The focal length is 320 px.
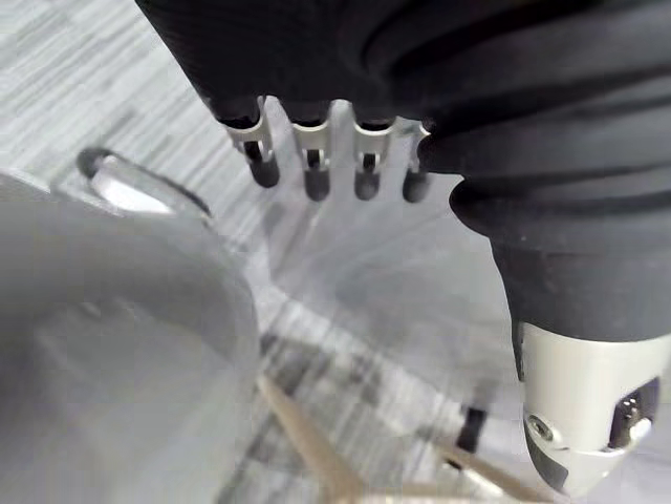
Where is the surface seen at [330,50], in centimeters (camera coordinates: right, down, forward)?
(-0.3, -4.2, 6.4)

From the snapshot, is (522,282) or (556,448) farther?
(556,448)

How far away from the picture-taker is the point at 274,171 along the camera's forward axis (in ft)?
0.554

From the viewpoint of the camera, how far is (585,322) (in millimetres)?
62

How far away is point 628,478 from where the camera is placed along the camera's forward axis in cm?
45.9

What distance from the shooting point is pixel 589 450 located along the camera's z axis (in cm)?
9.6

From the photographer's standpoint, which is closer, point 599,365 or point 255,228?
point 599,365

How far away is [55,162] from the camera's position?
50.9cm

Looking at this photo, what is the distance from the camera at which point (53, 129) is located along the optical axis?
51.8 cm

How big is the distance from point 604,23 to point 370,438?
28.86 inches

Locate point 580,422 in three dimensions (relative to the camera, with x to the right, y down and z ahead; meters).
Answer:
(0.064, 0.043, 0.085)

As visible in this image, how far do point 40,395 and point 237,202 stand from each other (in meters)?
0.535

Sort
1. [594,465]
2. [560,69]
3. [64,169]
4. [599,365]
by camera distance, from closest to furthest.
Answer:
1. [560,69]
2. [599,365]
3. [594,465]
4. [64,169]

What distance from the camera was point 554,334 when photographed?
0.070m

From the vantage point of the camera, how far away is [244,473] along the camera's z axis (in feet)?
1.824

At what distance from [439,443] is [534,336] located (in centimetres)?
77.0

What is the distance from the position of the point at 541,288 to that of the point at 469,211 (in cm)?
2.1

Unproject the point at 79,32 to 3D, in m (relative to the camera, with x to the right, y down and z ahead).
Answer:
(-0.478, -0.413, 0.560)

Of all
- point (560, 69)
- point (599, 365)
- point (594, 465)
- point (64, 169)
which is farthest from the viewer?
point (64, 169)

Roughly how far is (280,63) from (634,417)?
4.80 inches

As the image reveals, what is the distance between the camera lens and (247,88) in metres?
0.090

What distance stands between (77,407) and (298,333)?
0.521 metres

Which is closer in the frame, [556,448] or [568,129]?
[568,129]
